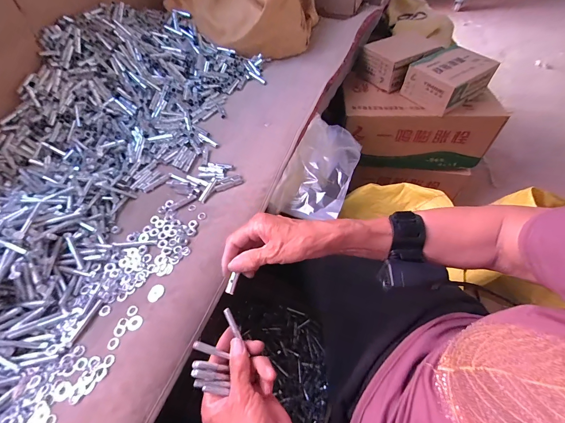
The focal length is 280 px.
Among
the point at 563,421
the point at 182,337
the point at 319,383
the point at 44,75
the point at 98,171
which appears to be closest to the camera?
the point at 563,421

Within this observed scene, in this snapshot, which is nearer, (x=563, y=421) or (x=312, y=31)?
(x=563, y=421)

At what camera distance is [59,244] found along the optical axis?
0.378 m

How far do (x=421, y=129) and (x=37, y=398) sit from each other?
0.823 meters

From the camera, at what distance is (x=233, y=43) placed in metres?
0.637

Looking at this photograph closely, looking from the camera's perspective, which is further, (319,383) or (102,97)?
(319,383)

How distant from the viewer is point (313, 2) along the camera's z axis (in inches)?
28.71

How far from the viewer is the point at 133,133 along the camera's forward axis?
20.09 inches

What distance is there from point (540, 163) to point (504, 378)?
1119 mm

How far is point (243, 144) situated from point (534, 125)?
1204mm

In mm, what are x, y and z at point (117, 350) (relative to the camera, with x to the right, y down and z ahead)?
(-189, 160, 320)

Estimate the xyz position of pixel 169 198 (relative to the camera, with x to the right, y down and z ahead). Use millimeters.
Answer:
(-182, -22, 450)

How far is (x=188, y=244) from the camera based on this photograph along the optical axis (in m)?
0.402

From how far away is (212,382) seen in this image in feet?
0.932

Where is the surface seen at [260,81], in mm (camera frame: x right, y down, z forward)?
(-50, -293, 625)

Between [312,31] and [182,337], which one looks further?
[312,31]

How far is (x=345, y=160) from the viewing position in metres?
0.526

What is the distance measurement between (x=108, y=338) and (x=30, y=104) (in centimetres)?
45.6

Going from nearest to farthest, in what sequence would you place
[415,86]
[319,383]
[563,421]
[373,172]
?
[563,421] < [319,383] < [415,86] < [373,172]

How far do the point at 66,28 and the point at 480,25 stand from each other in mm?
1937

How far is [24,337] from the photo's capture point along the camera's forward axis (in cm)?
31.9

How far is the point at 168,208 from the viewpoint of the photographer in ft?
1.440

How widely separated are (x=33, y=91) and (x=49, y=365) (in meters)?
0.466
